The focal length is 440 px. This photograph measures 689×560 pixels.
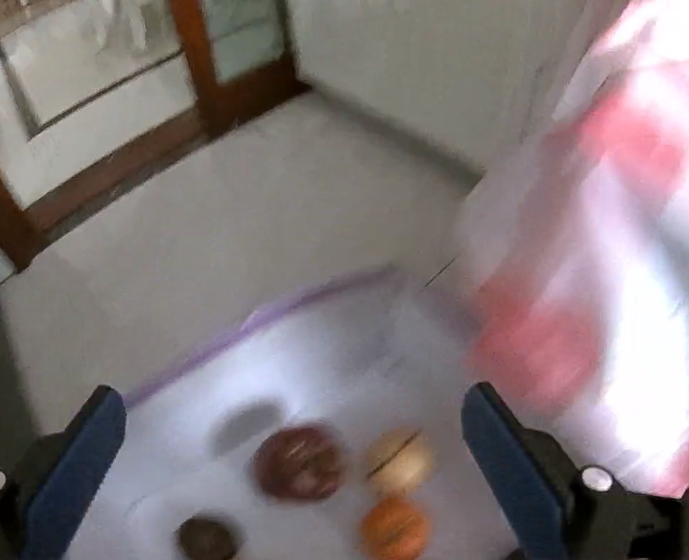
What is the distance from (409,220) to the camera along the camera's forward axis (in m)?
1.04

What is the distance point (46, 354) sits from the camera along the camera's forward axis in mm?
831

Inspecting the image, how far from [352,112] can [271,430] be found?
3.948ft

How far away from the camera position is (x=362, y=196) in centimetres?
108.9

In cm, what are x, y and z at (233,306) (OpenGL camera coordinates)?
(-23.7, -5.7, -91.1)

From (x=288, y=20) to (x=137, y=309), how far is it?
1012 mm

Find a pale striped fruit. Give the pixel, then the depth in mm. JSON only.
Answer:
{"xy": [400, 460], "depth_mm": 251}

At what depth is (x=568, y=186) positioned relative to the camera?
0.13 meters

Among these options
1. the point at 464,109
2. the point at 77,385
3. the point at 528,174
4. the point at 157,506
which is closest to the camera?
the point at 528,174

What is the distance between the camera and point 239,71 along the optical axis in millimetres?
1314

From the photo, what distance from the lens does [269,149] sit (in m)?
1.23

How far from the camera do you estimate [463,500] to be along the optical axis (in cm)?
26.8

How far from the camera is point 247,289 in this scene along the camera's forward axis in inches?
36.83

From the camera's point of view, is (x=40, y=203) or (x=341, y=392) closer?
(x=341, y=392)

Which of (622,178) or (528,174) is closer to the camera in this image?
(622,178)

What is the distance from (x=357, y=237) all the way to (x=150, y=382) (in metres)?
0.83

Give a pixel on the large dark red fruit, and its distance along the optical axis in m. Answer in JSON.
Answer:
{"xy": [297, 464], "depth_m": 0.238}

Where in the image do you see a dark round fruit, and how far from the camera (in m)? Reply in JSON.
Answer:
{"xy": [207, 541], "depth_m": 0.232}

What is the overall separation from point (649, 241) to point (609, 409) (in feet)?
0.17

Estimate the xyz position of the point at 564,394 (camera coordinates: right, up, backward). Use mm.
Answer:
(69, -35, -119)
